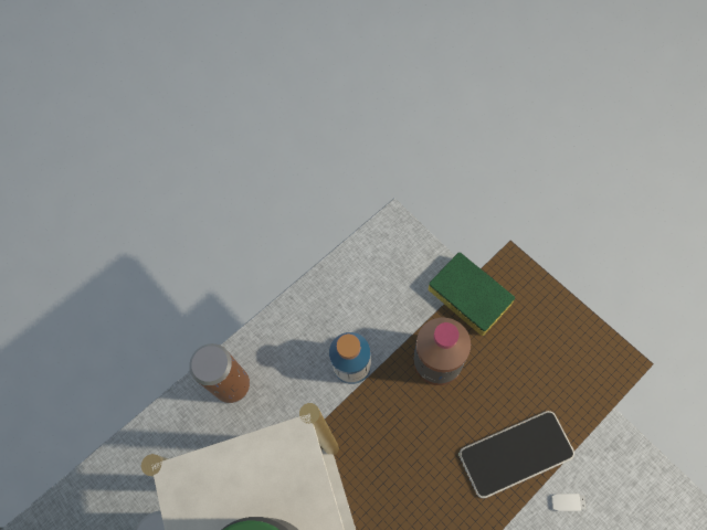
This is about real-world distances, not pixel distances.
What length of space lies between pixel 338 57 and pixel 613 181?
0.875 metres

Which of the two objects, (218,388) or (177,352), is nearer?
(218,388)

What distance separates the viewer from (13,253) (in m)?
1.885

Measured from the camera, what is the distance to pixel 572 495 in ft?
2.948

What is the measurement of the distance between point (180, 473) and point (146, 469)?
33 millimetres

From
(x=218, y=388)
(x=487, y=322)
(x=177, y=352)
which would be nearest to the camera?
(x=218, y=388)

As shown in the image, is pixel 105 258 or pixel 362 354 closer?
pixel 362 354

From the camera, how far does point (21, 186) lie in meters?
1.960

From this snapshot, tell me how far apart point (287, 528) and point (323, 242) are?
133.5 centimetres

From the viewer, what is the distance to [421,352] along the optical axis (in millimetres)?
877

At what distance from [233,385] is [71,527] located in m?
0.293

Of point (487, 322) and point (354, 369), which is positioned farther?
point (487, 322)

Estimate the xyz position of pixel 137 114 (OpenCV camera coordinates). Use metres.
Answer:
(-0.637, -0.445, 2.031)

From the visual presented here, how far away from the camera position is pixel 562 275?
5.898 feet

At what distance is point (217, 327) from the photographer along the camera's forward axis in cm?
178.5

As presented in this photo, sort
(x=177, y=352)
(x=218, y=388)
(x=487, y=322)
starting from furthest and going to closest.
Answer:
1. (x=177, y=352)
2. (x=487, y=322)
3. (x=218, y=388)

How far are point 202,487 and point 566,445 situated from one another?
1.676ft

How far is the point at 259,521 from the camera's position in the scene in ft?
1.747

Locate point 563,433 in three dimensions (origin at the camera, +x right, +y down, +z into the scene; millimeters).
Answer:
(283, 227, 927)

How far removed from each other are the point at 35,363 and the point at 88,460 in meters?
0.939

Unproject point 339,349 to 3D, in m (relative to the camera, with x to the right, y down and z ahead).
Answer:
(-0.018, 0.107, 0.874)

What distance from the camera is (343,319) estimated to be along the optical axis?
3.298 ft

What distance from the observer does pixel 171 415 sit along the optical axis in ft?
3.166
